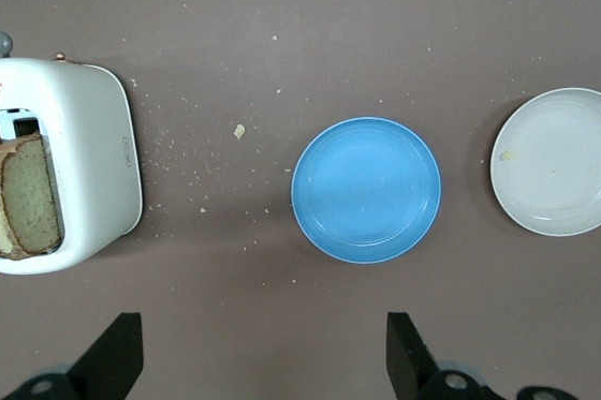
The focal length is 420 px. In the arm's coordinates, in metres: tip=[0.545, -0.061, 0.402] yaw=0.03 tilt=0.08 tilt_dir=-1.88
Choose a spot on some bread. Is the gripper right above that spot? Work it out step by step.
Bread: at (3, 208)
Where the gripper would land: (293, 159)
Gap right in the image ~ -0.236 m
Gap up in the image ~ -0.001 m
Image right, in the arm's axes = (cos(yaw), sin(yaw)) = (cos(0.03), sin(0.03)) = (1.000, 0.030)
Image up, in the arm's axes = (-sin(yaw), cos(yaw)) = (-0.030, 1.000)
Move = gap right * image right + gap up * image up = -0.236 * (1.000, 0.030) + (-0.001) * (-0.030, 1.000) = (-0.236, -0.008) m
Goal = tip + move = (0.545, -0.061) + (-0.236, -0.008) = (0.309, -0.069) m
Distance to move = sqrt((-0.236)**2 + (-0.008)**2) = 0.236 m
Lined up (within 0.02 m)? 0.236 >= 0.02, so no
